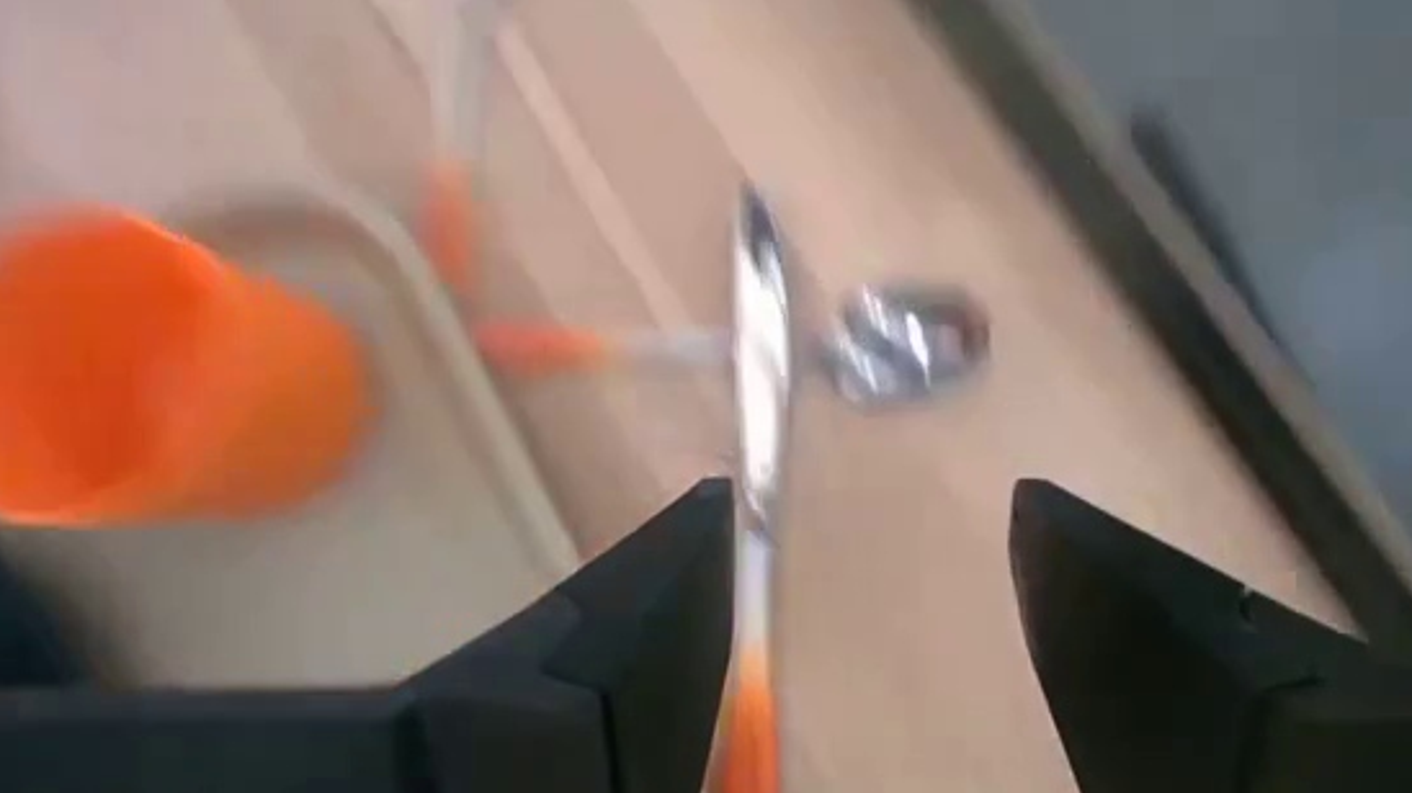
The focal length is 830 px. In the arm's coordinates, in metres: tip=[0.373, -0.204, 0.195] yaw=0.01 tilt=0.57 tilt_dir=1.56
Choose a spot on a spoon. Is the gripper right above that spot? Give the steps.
Spoon: at (905, 341)
Spot straight below the gripper: (819, 542)
Offset right in the picture: about 0.033 m
Offset up in the picture: about 0.078 m
Picture right, in the arm's axes = (cos(yaw), sin(yaw)) = (cos(0.01), sin(0.01)) = (1.000, 0.010)
Picture up, in the arm's axes = (-sin(yaw), cos(yaw)) = (-0.010, 1.000)
Move = offset right * picture right + offset up * picture up = 0.033 * (1.000, 0.010) + 0.078 * (-0.010, 1.000) = (0.032, 0.078) m
New position = tip + move = (0.373, -0.204) + (0.032, 0.078) = (0.405, -0.126) m
Distance to move = sqrt(0.032^2 + 0.078^2) = 0.084 m
Lined up (within 0.02 m)? 0.084 >= 0.02, so no
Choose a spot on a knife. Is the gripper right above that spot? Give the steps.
Knife: at (758, 354)
Spot straight below the gripper: (819, 542)
Offset right in the picture: about -0.024 m
Offset up in the picture: about 0.071 m
Picture right, in the arm's axes = (cos(yaw), sin(yaw)) = (cos(0.01), sin(0.01)) = (1.000, 0.010)
Picture up, in the arm's axes = (-sin(yaw), cos(yaw)) = (-0.010, 1.000)
Move = offset right * picture right + offset up * picture up = -0.024 * (1.000, 0.010) + 0.071 * (-0.010, 1.000) = (-0.025, 0.071) m
New position = tip + move = (0.373, -0.204) + (-0.025, 0.071) = (0.348, -0.133) m
Distance to move = sqrt((-0.025)^2 + 0.071^2) = 0.075 m
Lined up (within 0.02 m)? 0.075 >= 0.02, so no
